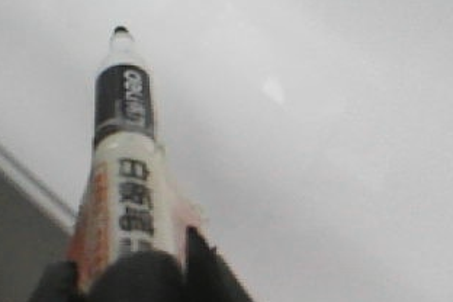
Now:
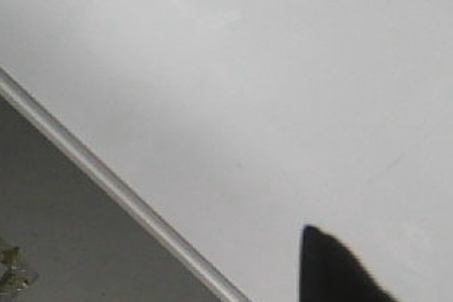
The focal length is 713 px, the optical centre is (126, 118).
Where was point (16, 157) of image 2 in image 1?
hidden
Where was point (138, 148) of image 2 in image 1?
hidden
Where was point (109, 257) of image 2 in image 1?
out of view
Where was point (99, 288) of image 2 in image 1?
out of view
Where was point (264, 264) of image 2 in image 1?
out of view
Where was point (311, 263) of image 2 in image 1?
on the gripper
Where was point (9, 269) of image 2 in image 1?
out of view
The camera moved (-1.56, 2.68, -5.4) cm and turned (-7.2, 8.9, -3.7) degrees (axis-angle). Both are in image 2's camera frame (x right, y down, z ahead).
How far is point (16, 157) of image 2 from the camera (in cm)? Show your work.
Same point in image 1: hidden, so can't triangulate
Depth by eye ≈ 113.4 cm
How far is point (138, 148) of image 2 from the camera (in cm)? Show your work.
Same point in image 1: hidden, so can't triangulate
Depth by eye ≈ 43.8 cm
